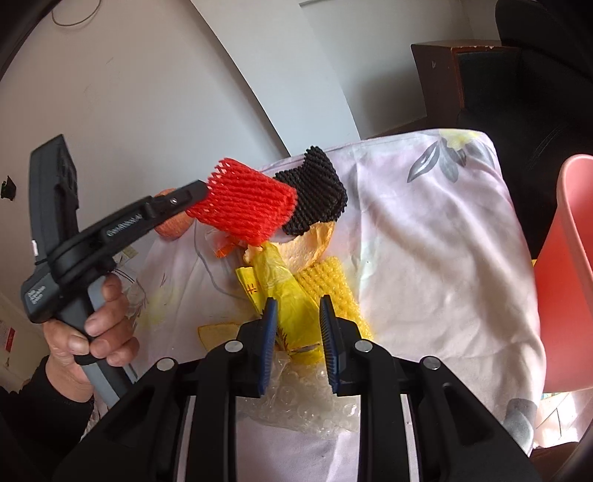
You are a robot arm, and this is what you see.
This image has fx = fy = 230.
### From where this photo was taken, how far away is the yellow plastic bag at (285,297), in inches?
5.3 inches

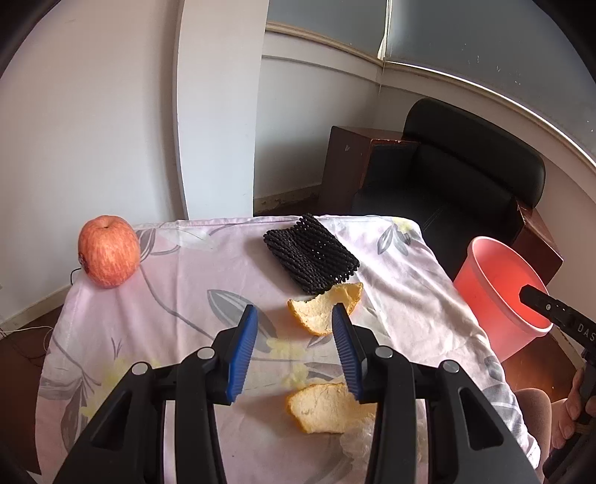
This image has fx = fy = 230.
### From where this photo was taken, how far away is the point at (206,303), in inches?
8.5 inches

